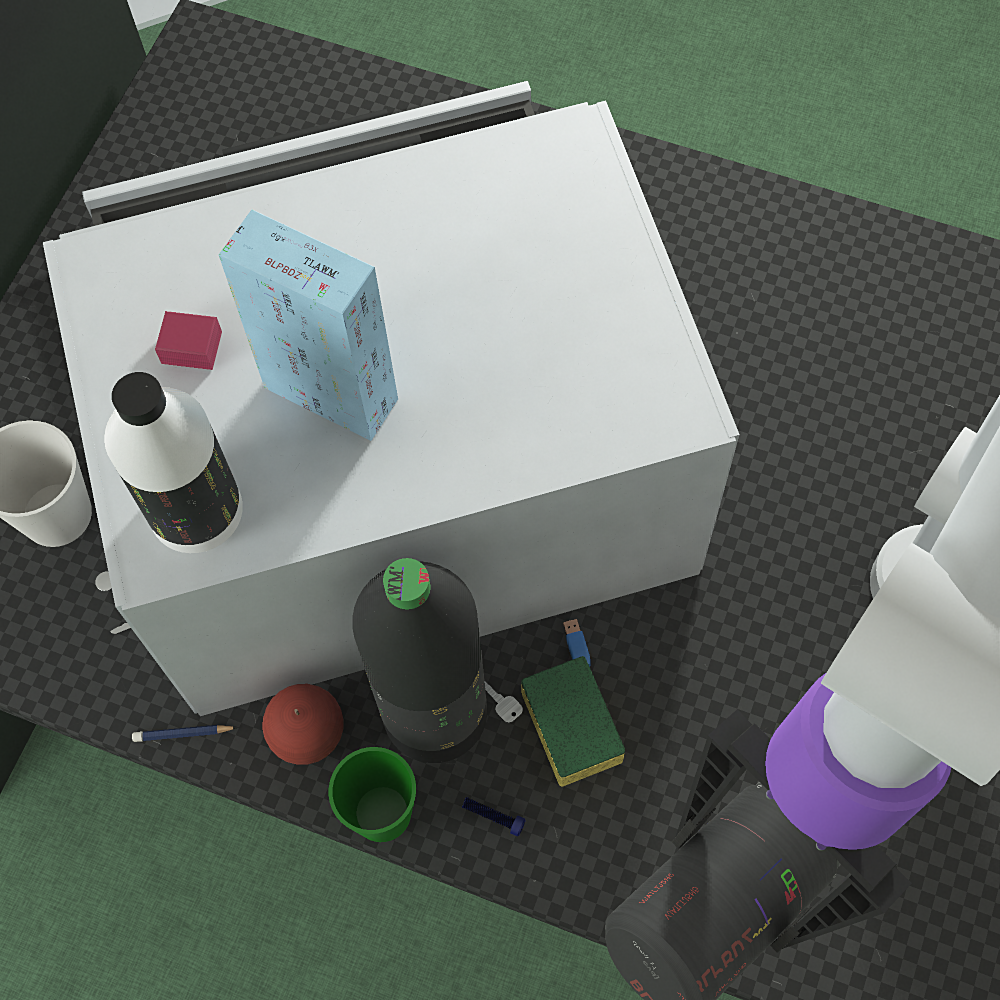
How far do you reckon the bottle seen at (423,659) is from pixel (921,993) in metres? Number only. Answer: 0.488
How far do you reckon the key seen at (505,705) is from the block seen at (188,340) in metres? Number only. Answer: 0.408
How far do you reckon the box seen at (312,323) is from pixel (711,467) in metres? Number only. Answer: 0.325
